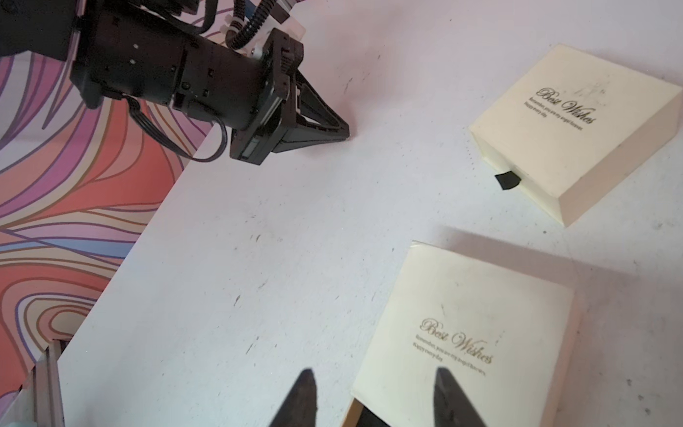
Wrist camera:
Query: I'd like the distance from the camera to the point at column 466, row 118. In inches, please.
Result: 10.7 inches
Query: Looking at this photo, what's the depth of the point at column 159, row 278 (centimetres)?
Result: 47.4 centimetres
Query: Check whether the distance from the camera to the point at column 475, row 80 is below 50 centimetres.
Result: Yes
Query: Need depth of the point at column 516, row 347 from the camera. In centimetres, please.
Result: 14.9 centimetres
